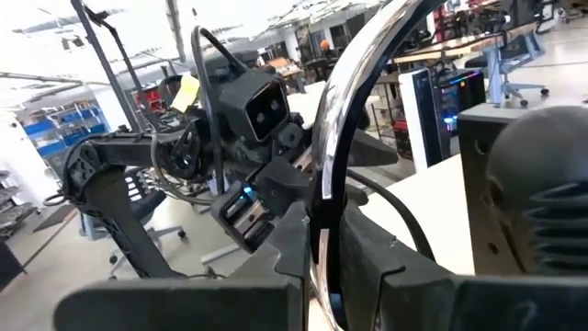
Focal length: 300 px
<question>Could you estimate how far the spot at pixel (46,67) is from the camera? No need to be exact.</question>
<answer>438 centimeters</answer>
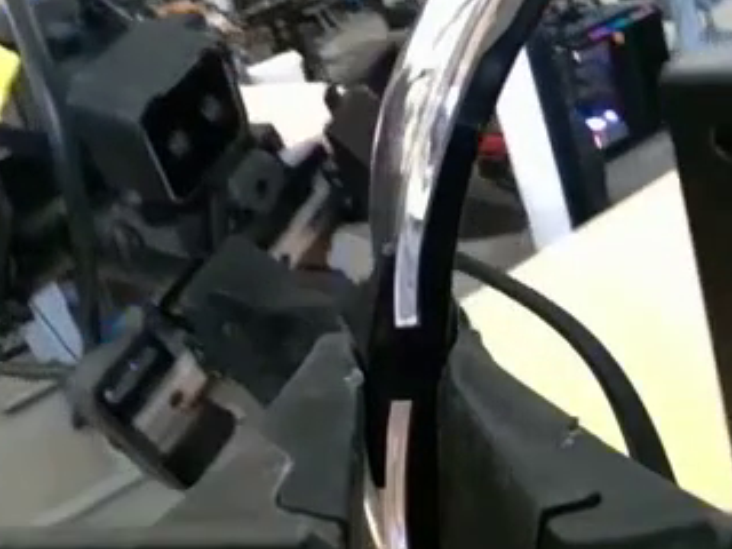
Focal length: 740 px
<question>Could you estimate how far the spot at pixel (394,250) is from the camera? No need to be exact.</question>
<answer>9 centimeters</answer>
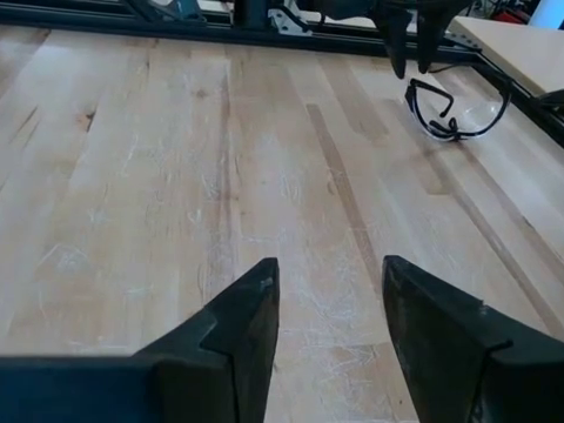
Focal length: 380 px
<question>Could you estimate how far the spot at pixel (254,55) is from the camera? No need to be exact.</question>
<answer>53 centimeters</answer>
